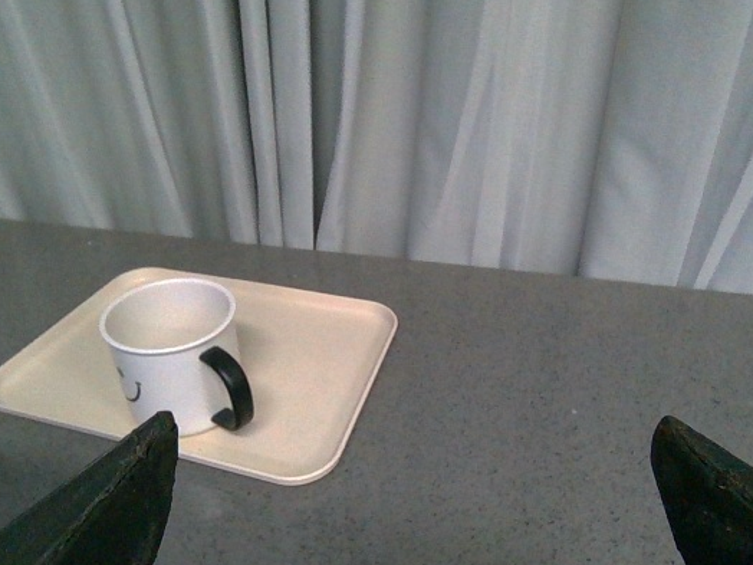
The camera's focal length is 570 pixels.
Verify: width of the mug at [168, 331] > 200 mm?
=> no
